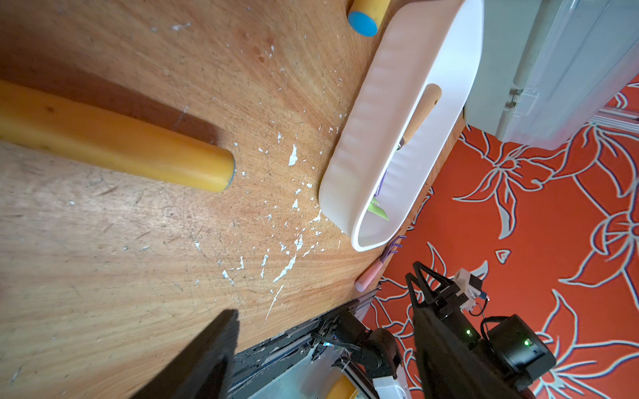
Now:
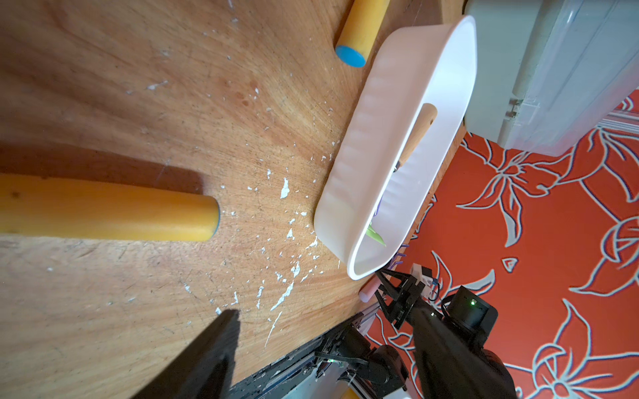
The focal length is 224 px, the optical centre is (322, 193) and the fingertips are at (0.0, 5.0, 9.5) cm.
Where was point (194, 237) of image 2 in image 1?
[209, 186]
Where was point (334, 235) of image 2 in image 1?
[338, 207]
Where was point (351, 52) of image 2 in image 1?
[364, 18]
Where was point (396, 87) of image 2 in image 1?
[405, 60]
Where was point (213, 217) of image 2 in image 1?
[228, 167]
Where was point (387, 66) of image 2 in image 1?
[396, 39]
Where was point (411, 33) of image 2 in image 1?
[420, 7]
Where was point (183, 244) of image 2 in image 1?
[196, 198]
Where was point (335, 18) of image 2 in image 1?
out of view
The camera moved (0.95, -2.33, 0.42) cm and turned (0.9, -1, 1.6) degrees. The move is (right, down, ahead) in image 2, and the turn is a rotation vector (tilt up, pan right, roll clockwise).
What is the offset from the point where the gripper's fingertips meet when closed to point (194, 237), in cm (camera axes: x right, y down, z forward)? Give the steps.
Match in image 1: (209, 186)
Lens distortion: small
Corrected for the turn = (209, 186) rotated by (-0.9, 1, -1.6) degrees = (214, 193)
Parallax in y = 193 − 237 = -44 px
Pixels from centre = 193 − 193 = 0 px
Depth = (focal length × move down − pixels from centre × move ahead) ÷ parallax = (224 × (-2.33) − 0 × 0.42) ÷ (-44) = (-521.92 − 0) ÷ (-44) = -521.92 ÷ (-44) = 11.9 cm
Right of the camera ≈ -6.9 cm
Down from the camera ≈ 2.2 cm
From the fingertips = (right, down, depth) − fingertips = (-6.9, 2.2, 11.9) − (0.0, 5.0, 9.5) = (-6.9, -2.8, 2.4) cm
Between the fingers? no
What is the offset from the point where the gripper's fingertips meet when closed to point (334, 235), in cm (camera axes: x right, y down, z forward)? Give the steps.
Match in image 1: (338, 207)
Lens distortion: small
Corrected for the turn = (338, 207) rotated by (-0.9, 1, -1.6) degrees = (342, 210)
Parallax in y = 210 − 235 = -25 px
Pixels from centre = 210 − 193 = 17 px
Depth = (focal length × move down − pixels from centre × move ahead) ÷ parallax = (224 × (-2.33) − 17 × 0.42) ÷ (-25) = (-521.92 − 7.14) ÷ (-25) = -529.06 ÷ (-25) = 21.2 cm
Right of the camera ≈ 1.1 cm
Down from the camera ≈ 3.7 cm
From the fingertips = (right, down, depth) − fingertips = (1.1, 3.7, 21.2) − (0.0, 5.0, 9.5) = (1.1, -1.3, 11.7) cm
Between the fingers? no
